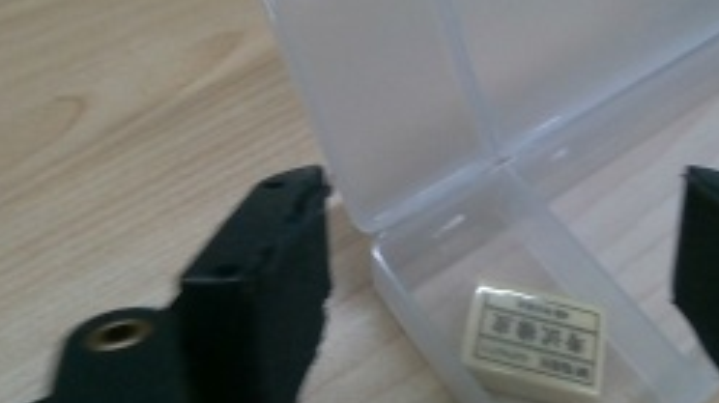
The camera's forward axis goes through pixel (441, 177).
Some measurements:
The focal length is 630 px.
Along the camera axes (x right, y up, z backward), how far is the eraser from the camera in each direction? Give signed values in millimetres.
(22, -39, -147)

